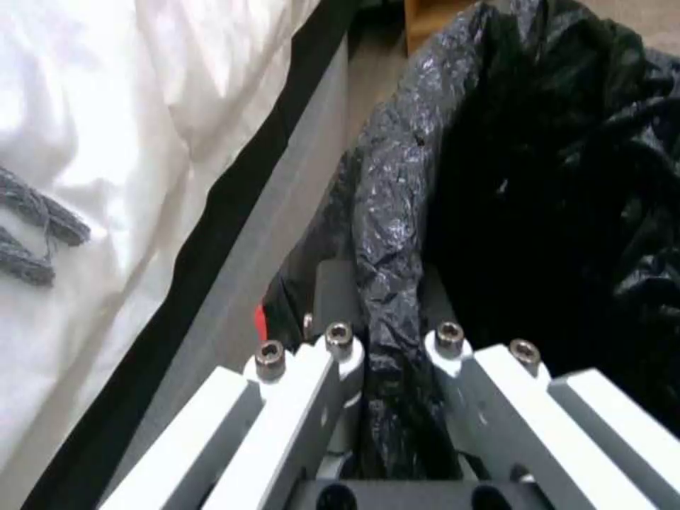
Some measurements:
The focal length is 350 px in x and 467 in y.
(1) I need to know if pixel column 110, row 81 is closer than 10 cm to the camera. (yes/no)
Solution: no
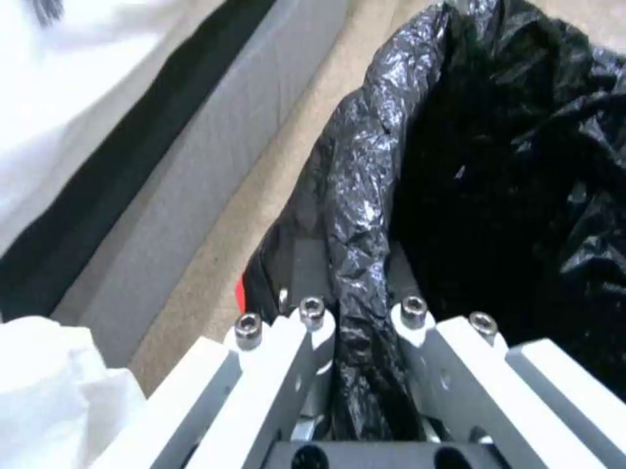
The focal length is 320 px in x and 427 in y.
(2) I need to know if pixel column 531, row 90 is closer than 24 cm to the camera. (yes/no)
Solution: yes
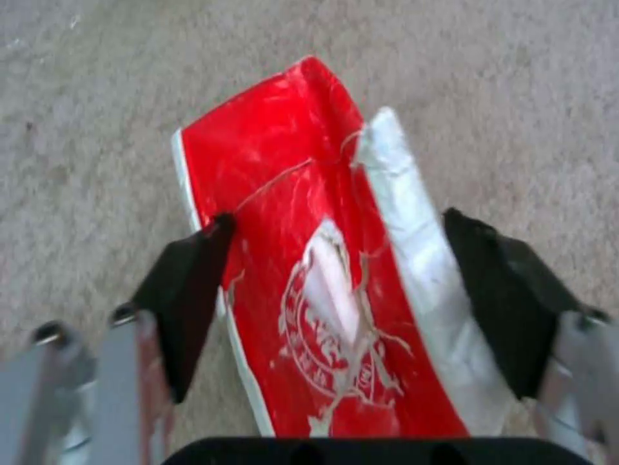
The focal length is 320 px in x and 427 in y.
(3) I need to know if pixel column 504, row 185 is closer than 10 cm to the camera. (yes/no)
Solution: no
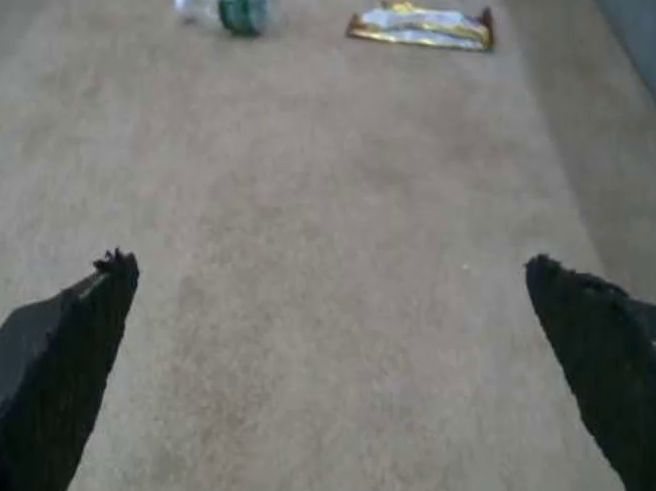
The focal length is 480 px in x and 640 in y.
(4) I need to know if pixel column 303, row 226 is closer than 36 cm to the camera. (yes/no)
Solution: no
